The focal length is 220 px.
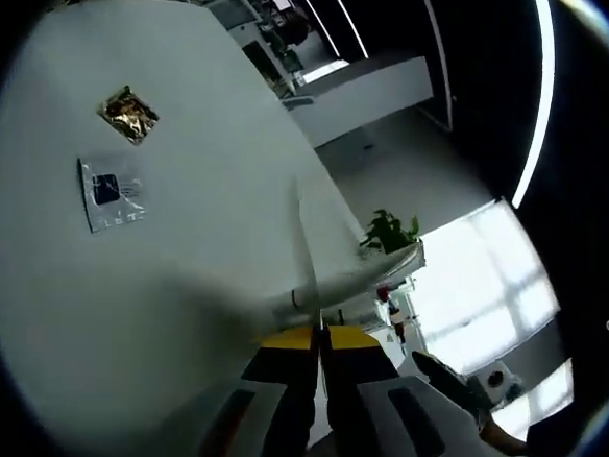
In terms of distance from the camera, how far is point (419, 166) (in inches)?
115.09

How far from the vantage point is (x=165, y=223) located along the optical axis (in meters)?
0.167

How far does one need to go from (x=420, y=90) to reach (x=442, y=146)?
997mm

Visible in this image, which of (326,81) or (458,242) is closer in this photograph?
(458,242)

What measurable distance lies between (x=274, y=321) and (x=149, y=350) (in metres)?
0.164

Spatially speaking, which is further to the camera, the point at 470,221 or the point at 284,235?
the point at 470,221

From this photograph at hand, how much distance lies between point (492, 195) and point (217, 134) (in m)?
3.290

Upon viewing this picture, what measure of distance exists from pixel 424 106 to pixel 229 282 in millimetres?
4501

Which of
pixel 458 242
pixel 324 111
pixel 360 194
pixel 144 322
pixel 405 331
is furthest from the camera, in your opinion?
pixel 360 194

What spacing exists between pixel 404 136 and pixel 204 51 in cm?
375.0

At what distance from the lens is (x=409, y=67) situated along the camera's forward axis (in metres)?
2.169

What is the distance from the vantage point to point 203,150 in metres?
0.260

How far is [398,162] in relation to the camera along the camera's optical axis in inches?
122.83

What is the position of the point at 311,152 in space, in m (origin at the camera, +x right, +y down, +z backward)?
(0.032, -0.384, -1.074)

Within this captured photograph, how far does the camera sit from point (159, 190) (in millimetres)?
171

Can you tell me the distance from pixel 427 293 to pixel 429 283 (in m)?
0.125

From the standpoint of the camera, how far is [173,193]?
189 millimetres

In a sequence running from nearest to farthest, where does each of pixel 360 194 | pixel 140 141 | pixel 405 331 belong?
pixel 140 141 < pixel 405 331 < pixel 360 194

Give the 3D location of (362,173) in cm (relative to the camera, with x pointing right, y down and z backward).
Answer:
(91.2, -86.8, -332.9)

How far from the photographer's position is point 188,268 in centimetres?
17.2

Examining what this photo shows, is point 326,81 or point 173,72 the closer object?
point 173,72

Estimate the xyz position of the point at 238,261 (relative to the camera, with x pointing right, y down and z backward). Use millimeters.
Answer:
(-76, 37, -242)

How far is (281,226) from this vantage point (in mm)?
387
